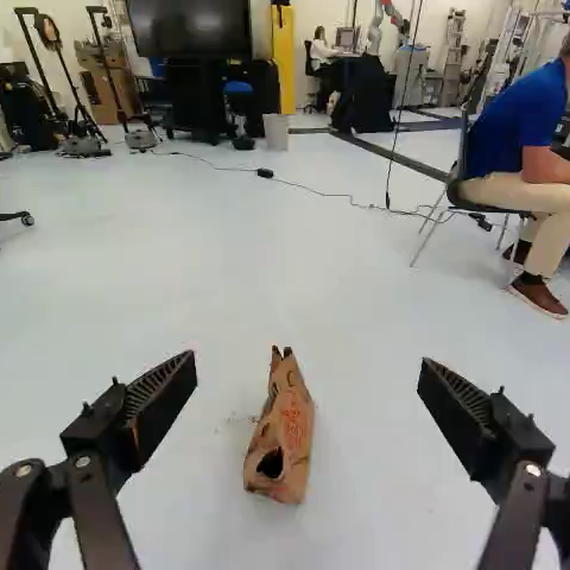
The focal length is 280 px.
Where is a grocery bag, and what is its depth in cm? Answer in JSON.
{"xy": [292, 428], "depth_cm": 79.9}
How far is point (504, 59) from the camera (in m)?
5.861
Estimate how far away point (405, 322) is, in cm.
141.7
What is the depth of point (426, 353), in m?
1.269
